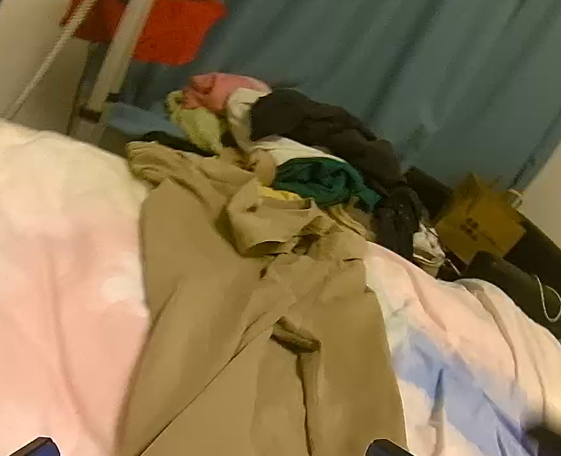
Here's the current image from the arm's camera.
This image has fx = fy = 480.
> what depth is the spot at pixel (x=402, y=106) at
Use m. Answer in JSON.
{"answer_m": 1.593}
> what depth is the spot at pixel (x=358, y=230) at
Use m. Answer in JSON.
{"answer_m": 1.305}
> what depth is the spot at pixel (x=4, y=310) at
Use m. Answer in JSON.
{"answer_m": 0.248}
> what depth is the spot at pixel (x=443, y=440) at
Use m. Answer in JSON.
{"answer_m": 0.391}
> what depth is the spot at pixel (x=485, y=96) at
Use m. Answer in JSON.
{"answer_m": 1.692}
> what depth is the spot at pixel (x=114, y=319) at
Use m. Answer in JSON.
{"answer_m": 0.290}
